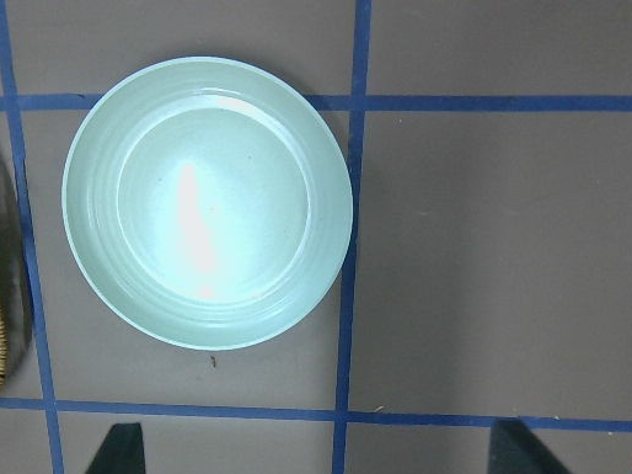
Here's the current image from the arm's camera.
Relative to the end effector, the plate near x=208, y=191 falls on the left.
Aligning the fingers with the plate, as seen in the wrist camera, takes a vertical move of 5.8 cm up.
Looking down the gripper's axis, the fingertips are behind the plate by 25.9 cm.
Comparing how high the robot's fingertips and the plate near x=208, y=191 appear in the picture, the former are lower.
